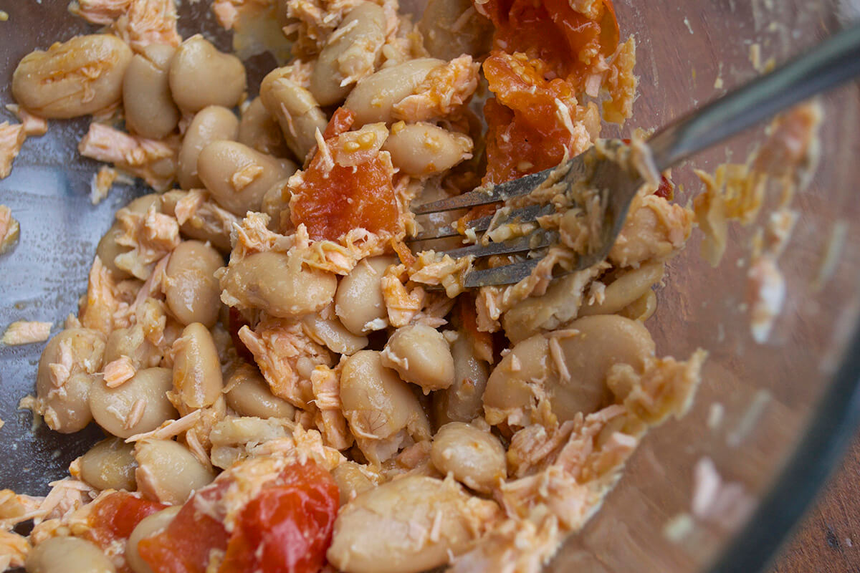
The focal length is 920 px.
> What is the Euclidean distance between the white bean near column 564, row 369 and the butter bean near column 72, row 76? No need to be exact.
roughly 10 centimeters
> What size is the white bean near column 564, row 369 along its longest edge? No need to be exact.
roughly 3 centimeters
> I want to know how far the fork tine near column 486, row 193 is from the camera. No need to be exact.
roughly 15 centimeters
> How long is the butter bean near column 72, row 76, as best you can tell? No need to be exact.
roughly 2 centimeters
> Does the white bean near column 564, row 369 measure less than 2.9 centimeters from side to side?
yes
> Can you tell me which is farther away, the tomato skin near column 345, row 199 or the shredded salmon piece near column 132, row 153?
the shredded salmon piece
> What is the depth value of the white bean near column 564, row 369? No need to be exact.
roughly 14 centimeters
